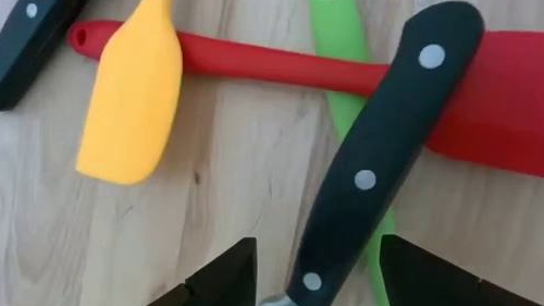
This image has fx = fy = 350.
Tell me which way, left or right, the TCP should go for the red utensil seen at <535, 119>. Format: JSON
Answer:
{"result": "right"}
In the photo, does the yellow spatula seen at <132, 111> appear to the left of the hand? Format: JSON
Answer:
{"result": true}
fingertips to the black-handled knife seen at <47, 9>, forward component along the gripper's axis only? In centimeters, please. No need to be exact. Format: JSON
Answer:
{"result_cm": 6}
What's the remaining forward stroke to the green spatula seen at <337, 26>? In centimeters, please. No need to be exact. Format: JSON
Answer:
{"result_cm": 3}
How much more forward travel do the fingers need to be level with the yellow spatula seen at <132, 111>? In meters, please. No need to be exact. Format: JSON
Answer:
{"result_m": 0.03}
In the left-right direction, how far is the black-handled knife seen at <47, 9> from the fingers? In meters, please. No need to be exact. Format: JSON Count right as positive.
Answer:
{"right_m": -0.11}
